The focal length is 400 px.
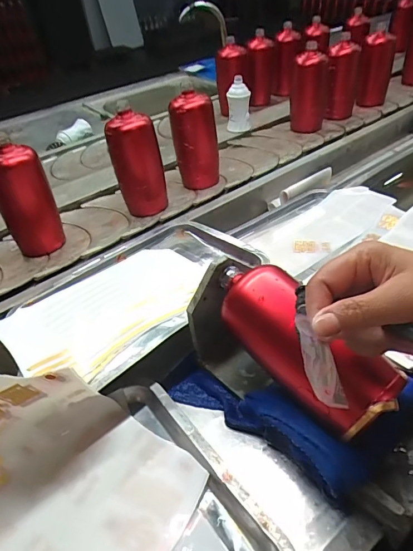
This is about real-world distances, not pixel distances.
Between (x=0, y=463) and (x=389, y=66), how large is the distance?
144.0 cm

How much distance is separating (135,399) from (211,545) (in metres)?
0.162

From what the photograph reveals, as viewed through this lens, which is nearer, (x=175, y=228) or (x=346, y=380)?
(x=346, y=380)

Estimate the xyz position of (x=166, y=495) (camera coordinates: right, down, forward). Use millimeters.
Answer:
(-35, 194, 352)

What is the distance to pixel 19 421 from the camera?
0.369m

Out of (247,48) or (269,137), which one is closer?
(269,137)

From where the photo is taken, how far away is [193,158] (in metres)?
0.769

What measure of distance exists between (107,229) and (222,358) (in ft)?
1.209

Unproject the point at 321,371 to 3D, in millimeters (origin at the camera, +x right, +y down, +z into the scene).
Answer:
(73, 61, 252)

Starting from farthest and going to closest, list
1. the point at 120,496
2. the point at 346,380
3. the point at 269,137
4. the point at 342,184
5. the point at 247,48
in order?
the point at 247,48
the point at 269,137
the point at 342,184
the point at 120,496
the point at 346,380

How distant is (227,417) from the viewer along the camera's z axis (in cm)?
40.8

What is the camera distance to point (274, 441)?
0.372 metres

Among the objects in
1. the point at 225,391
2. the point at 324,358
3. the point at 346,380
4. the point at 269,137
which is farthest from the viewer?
the point at 269,137

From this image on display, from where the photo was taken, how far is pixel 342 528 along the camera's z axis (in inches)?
12.40

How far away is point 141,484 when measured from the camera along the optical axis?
0.362 meters

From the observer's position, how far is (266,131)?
100.9 centimetres

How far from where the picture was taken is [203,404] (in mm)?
425

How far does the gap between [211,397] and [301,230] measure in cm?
35.7

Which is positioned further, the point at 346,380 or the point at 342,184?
the point at 342,184

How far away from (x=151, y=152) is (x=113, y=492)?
527mm

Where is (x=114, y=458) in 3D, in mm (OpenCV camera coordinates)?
(-88, 176, 382)

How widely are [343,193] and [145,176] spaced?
14.26 inches

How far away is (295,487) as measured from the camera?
1.130 ft
